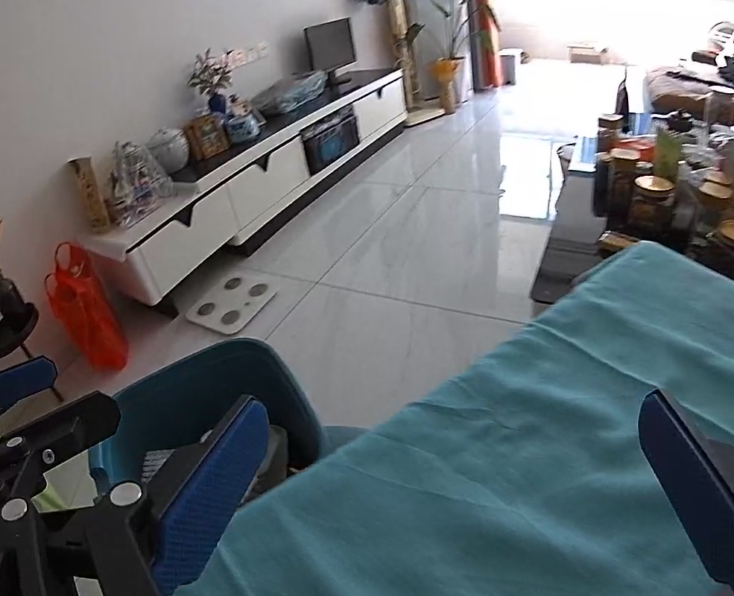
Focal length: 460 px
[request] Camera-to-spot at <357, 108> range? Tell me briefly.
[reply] Roughly 8.0 feet.
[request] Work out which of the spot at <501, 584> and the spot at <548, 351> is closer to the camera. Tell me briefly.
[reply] That would be the spot at <501, 584>.
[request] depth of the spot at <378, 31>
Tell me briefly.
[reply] Looks like 9.8 feet.
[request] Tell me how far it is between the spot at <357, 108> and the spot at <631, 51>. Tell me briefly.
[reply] My estimate is 11.0 feet.
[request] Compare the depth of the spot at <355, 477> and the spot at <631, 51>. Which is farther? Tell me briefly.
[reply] The spot at <631, 51>, by depth.
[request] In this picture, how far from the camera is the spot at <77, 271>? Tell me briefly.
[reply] Depth: 4.6 feet.
